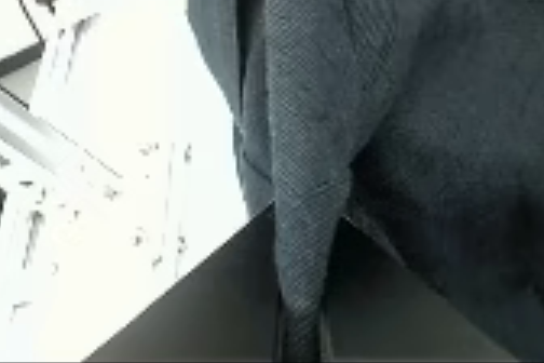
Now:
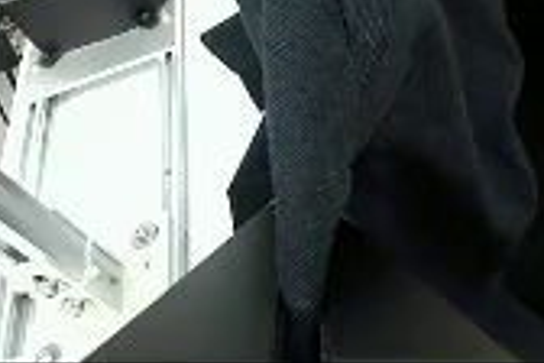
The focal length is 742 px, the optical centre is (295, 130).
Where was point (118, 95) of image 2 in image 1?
[138, 16]
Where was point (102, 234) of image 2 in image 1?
[110, 154]
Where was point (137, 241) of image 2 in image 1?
[142, 155]
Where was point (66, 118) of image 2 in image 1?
[91, 43]
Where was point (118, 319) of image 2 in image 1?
[118, 229]
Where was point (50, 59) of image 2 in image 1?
out of view
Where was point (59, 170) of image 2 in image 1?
[81, 92]
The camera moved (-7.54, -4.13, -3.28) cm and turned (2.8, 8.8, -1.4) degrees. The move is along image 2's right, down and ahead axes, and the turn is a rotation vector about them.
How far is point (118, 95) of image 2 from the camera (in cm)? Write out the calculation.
Match in image 1: (138, 16)
Lens distortion: small
Without the rotation = (138, 16) rotated by (-2.8, -8.8, 1.4) degrees = (18, 43)
Parallax in x = 18 − 118 = -100 px
Pixels from centre = 18 − 295 = -277 px
Depth = (focal length × move right − pixels from centre × move ahead) ÷ parallax = (742 × (-7.54) − (-277) × (-3.28)) ÷ (-100) = (-5594.68 − 908.56) ÷ (-100) = -6503.24 ÷ (-100) = 65.0 cm
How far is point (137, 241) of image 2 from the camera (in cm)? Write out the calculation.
Match in image 1: (142, 155)
Lens distortion: small
Without the rotation = (142, 155) rotated by (-2.8, -8.8, 1.4) degrees = (17, 188)
Parallax in x = 17 − 137 = -120 px
Pixels from centre = 17 − 295 = -278 px
Depth = (focal length × move right − pixels from centre × move ahead) ÷ parallax = (742 × (-7.54) − (-278) × (-3.28)) ÷ (-120) = (-5594.68 − 911.84) ÷ (-120) = -6506.52 ÷ (-120) = 54.2 cm
